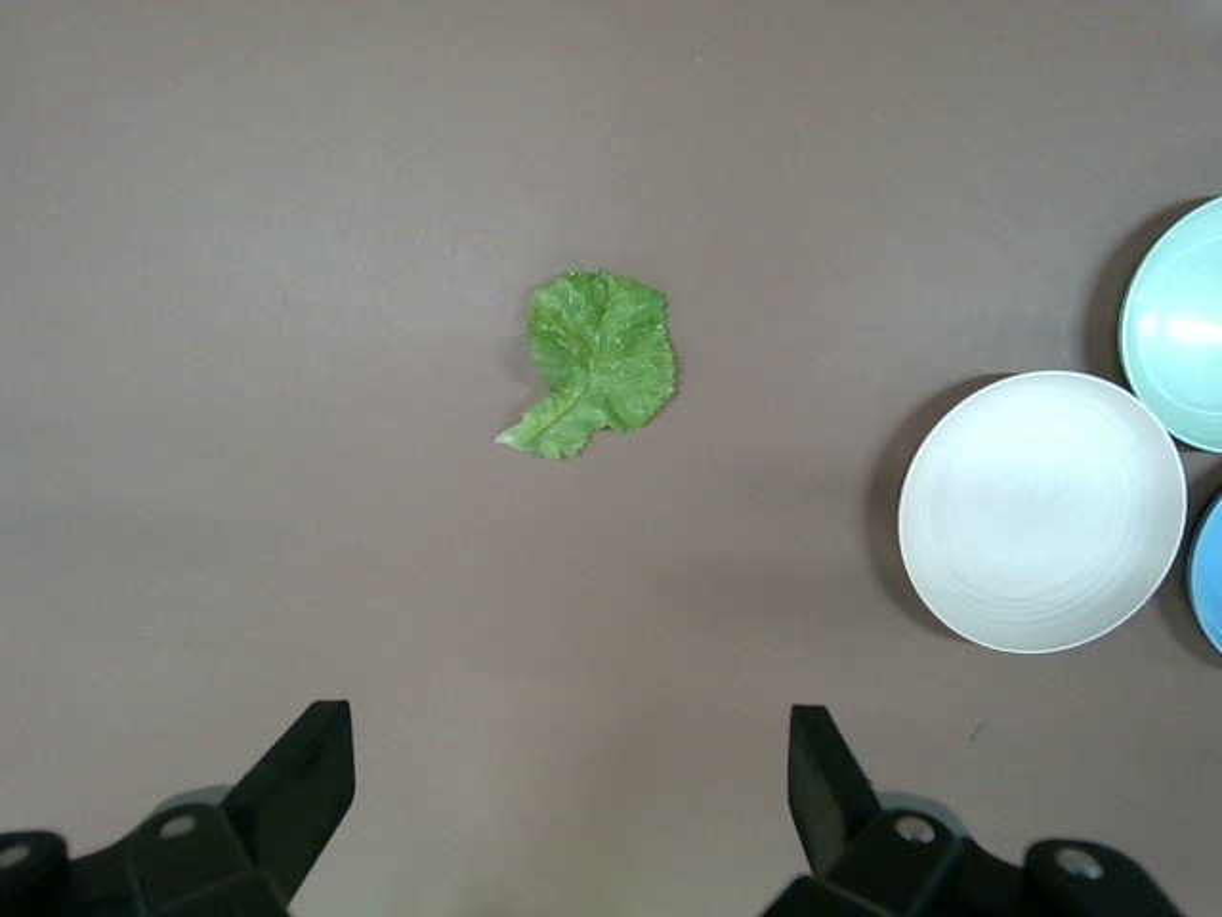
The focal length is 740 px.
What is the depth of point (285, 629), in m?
0.621
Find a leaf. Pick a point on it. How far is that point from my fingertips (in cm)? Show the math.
Where the fingertips would meet: at (570, 746), depth ≈ 16.4 cm
Leaf: at (596, 329), depth ≈ 57.5 cm
Ahead = object depth - fingertip depth = 57.5 - 16.4 = 41.1 cm
Right of the fingertips ≈ -0.6 cm
Down from the fingertips ≈ -16.9 cm
Distance = √(ahead² + right² + down²) = √(41.1² + (-0.6)² + (-16.9)²) = 44.4 cm
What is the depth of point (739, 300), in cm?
58.2
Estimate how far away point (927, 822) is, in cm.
10.5
